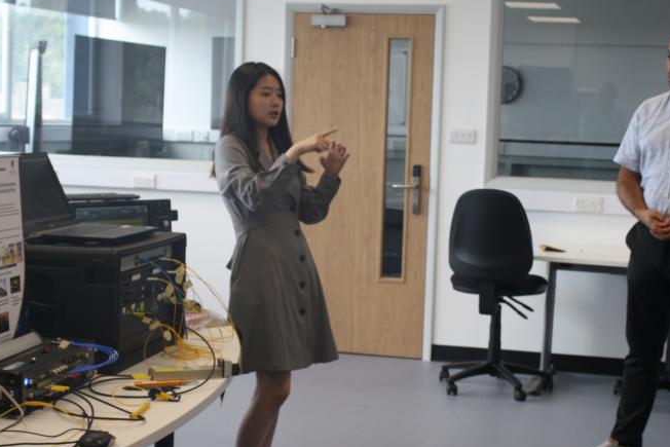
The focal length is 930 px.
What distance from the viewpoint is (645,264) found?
11.2 ft

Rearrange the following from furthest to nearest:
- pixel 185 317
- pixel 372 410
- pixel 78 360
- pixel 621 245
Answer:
pixel 621 245, pixel 372 410, pixel 185 317, pixel 78 360

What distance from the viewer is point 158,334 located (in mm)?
2388

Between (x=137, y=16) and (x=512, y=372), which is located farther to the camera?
(x=137, y=16)

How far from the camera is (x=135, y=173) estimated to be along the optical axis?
6.04 meters

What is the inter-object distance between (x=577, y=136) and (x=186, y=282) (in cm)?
363

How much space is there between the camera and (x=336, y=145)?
2951 millimetres

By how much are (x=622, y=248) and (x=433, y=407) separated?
1.51 m

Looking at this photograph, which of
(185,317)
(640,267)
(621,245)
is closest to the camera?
(185,317)

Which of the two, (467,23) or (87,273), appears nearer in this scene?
(87,273)

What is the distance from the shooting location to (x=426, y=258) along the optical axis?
5.59m

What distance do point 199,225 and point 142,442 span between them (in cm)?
427

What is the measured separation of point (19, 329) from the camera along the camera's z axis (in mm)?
2098

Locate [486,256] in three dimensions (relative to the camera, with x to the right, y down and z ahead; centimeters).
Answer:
(77, 17, 471)

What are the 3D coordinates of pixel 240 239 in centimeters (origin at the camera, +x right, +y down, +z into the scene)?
(-29, 5, 293)

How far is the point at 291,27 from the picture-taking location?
5.74 metres

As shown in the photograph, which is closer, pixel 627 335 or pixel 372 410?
pixel 627 335

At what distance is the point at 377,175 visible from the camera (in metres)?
5.63

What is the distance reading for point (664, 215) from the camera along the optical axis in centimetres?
335

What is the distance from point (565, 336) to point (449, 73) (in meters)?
1.68

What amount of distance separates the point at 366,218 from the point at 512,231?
1.23 metres

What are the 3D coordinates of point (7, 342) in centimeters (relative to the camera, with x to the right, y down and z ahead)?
(-67, 24, 194)

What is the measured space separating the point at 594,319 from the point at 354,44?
216 centimetres
